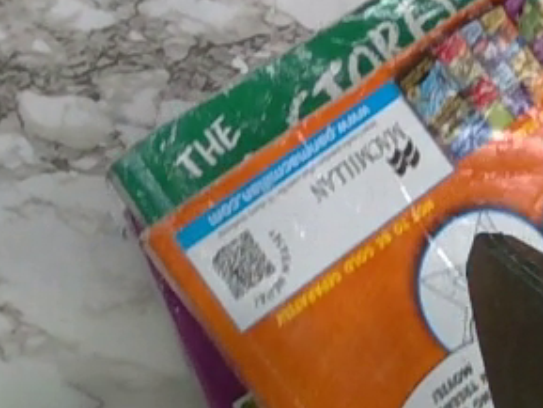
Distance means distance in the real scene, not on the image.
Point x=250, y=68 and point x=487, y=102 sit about 181 millimeters from each other.
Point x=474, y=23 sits 210 millimeters from the camera.
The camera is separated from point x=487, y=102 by 209 millimeters.
